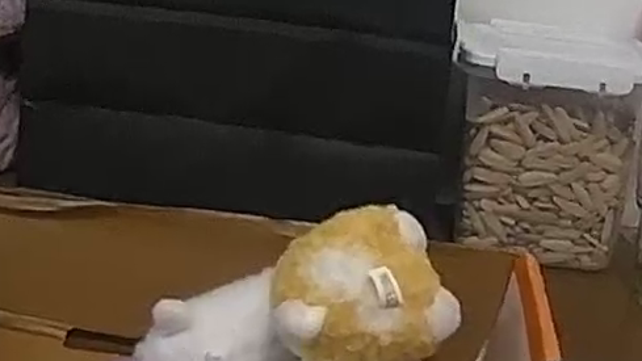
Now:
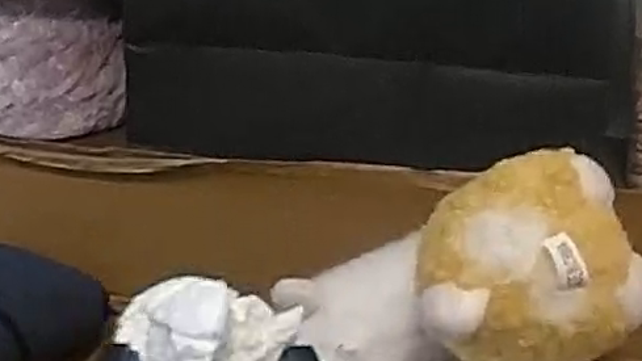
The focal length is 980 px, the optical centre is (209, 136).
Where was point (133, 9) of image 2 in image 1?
[29, 69]
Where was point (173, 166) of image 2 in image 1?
[70, 206]
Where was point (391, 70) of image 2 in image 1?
[253, 137]
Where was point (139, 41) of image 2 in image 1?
[33, 97]
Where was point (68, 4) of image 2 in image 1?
out of view
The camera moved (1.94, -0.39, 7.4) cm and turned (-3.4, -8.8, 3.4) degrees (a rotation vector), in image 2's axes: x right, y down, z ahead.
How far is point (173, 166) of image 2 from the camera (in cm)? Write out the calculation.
Match in image 1: (70, 206)
Lens distortion: small
With the camera's turn undone = (70, 206) rotated by (3.4, 8.8, -3.4) degrees = (224, 151)
Parallax in x = 224 − 173 = 51 px
Pixels from centre = 224 − 209 = 15 px
Depth = (focal length × move right − pixels from centre × move ahead) / parallax = (980 × 1.94 − 15 × 7.4) / 51 = (1901.2 − 111) / 51 = 1790.2 / 51 = 35.1 cm
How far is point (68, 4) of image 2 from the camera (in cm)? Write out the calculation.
Match in image 1: out of view, so can't triangulate
Estimated depth ≈ 56.0 cm
